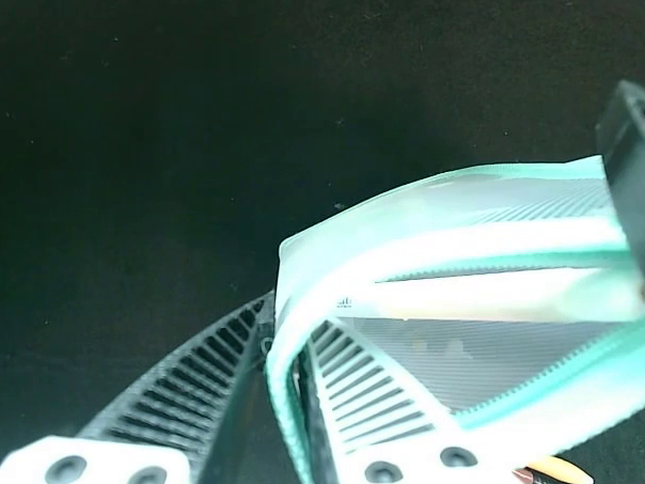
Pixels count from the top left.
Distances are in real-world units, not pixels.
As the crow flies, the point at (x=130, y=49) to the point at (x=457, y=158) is 17.6 centimeters.
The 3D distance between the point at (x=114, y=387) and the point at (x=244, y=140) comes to 14.4 centimeters.
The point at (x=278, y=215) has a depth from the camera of 24.7 centimeters.
